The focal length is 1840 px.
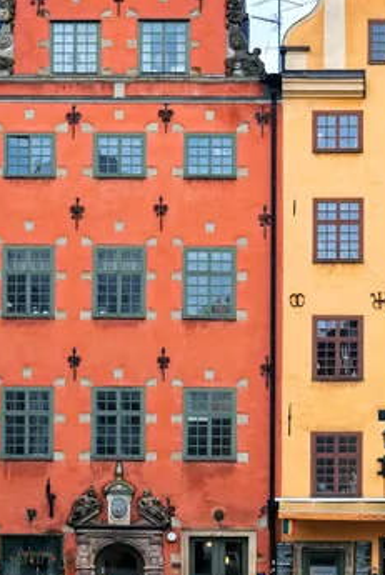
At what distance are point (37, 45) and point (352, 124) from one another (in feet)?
26.0

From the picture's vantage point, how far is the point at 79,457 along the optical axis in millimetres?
43967

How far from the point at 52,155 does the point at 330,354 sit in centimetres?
829

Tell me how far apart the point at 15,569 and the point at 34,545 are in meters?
0.69

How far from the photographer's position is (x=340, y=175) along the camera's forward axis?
44.5 meters

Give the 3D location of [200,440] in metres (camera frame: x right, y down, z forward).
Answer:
(0.20, 3.66, 44.04)

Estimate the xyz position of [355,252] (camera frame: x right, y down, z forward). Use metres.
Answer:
(3.95, -0.84, 44.32)

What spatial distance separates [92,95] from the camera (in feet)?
146

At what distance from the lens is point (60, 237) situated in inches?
1750

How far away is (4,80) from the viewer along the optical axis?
4468 cm

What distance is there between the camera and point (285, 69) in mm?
44446

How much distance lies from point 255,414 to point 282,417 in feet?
2.11

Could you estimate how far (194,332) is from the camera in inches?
1741

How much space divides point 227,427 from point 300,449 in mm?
1833

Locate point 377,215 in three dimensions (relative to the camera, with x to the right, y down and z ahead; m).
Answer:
(4.47, -1.73, 44.31)

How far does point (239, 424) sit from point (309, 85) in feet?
27.3

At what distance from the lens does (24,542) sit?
144ft

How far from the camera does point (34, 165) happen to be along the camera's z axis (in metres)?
44.8
